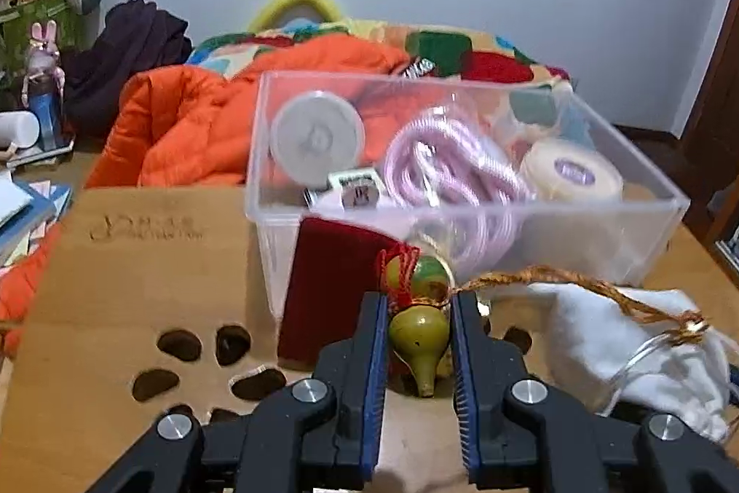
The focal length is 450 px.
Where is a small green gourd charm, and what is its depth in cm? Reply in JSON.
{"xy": [419, 338], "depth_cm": 10.6}
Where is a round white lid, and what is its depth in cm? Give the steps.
Pixel: (317, 137)
Edge pixels: (292, 98), (338, 172)
Apparent size = √((338 − 292)² + (172 − 98)²) = 87 px
Actual size ≈ 5.9 cm
Depth = focal length × actual size ÷ apparent size = 450 × 5.9 ÷ 87 = 30.5 cm
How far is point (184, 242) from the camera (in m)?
0.253
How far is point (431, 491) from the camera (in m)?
0.165
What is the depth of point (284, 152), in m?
0.288
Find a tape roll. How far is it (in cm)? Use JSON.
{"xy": [572, 178], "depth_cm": 27.0}
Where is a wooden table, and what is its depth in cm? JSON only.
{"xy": [132, 290], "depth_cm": 21.4}
